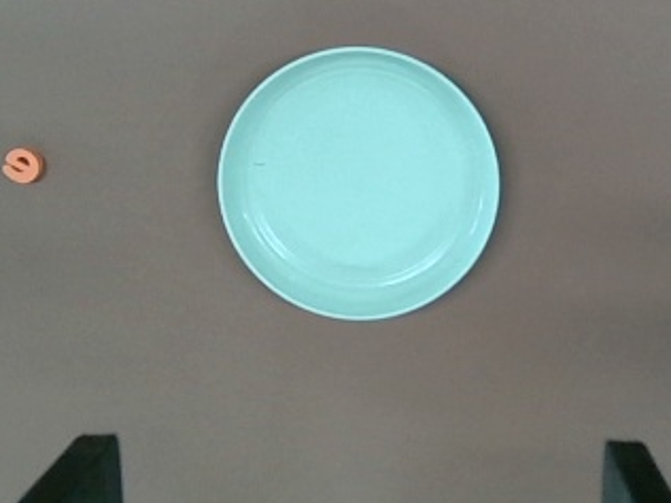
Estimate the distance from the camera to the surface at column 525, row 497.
678 mm

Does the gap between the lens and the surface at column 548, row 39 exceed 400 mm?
yes

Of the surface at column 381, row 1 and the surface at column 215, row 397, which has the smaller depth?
the surface at column 381, row 1

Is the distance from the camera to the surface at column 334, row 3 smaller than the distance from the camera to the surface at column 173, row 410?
yes

